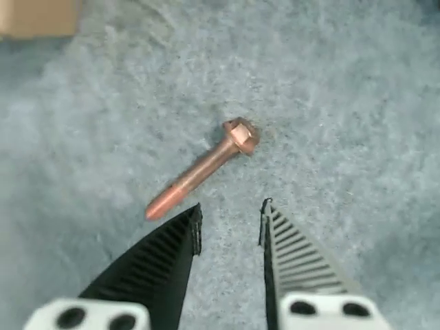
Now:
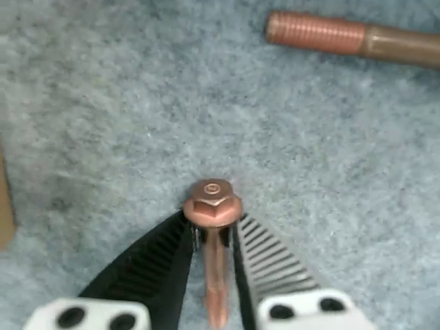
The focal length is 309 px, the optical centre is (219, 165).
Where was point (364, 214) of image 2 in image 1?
[350, 114]
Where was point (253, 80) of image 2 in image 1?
out of view
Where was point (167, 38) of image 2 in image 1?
out of view
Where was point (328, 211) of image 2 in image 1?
[323, 101]
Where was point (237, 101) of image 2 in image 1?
out of view
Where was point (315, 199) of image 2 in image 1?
[316, 86]
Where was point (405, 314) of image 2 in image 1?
[360, 231]
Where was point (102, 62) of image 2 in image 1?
out of view
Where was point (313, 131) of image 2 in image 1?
[331, 21]
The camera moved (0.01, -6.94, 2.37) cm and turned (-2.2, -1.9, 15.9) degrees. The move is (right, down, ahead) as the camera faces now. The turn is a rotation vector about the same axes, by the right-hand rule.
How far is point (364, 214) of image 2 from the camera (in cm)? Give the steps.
Same point in image 1: (350, 114)
Lens distortion: small
Without the rotation = (350, 114) rotated by (2.2, 1.9, -15.9) degrees = (342, 65)
Parallax in y = 65 - 214 = -149 px
Pixels from centre = 65 - 165 = -100 px
Depth = (focal length * move down - pixels from centre * move ahead) / parallax = (309 * (-6.94) - (-100) * 2.37) / (-149) = (-2144.46 - (-237)) / (-149) = -1907.46 / (-149) = 12.8 cm
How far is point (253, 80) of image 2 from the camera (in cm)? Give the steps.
Same point in image 1: out of view, so can't triangulate
Depth by eye: about 10.2 cm
